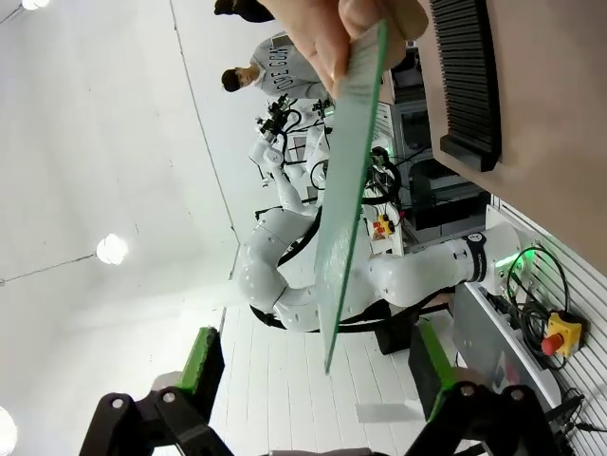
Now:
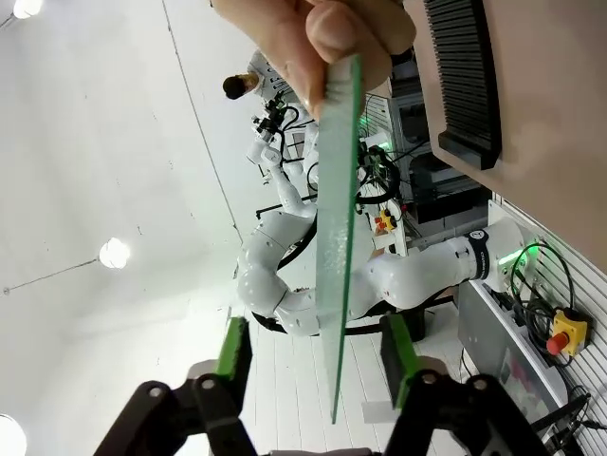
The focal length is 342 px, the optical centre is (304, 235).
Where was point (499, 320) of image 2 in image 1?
[494, 323]
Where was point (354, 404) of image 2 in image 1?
[346, 407]
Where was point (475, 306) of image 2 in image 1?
[471, 309]
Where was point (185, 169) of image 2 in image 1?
[185, 168]
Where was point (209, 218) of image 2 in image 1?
[207, 218]
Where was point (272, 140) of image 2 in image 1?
[275, 141]
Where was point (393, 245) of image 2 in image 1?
[390, 250]
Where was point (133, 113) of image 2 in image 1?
[136, 110]
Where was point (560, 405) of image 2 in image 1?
[553, 406]
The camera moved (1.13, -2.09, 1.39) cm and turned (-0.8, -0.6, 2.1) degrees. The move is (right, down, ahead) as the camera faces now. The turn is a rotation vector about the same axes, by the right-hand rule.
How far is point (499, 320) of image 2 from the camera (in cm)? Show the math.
Match in image 1: (494, 323)
Lens distortion: too large to triangulate
Estimated depth ≈ 85.2 cm
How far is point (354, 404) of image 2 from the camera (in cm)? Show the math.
Match in image 1: (346, 407)
Lens distortion: too large to triangulate
Estimated depth ≈ 267.8 cm
